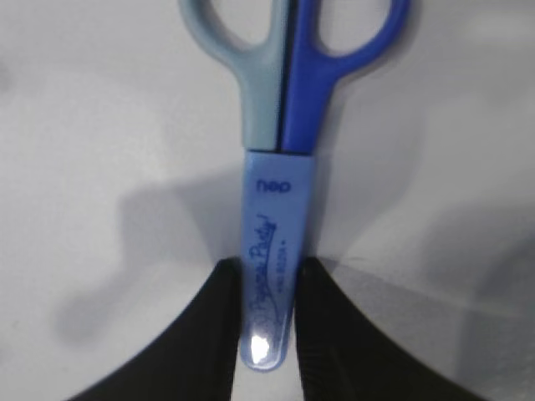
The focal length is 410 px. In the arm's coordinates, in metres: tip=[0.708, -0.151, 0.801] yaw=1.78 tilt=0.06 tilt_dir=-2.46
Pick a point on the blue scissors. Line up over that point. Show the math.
Blue scissors: pixel (280, 209)
Going straight down, the gripper lands at: (265, 271)
Gap right in the picture ~ 0.004 m
Gap up in the picture ~ 0.024 m
Picture right, in the arm's axes = (cos(yaw), sin(yaw)) = (cos(1.78), sin(1.78)) = (-0.208, 0.978)
Picture up, in the arm's axes = (-sin(yaw), cos(yaw)) = (-0.978, -0.208)
Move = gap right * picture right + gap up * picture up = 0.004 * (-0.208, 0.978) + 0.024 * (-0.978, -0.208) = (-0.024, -0.001) m
Target = tip + move = (0.708, -0.151) + (-0.024, -0.001) = (0.684, -0.152) m
Distance to move = sqrt((-0.024)**2 + (-0.001)**2) = 0.024 m
Lined up before moving (within 0.02 m)? 0.024 >= 0.02, so no
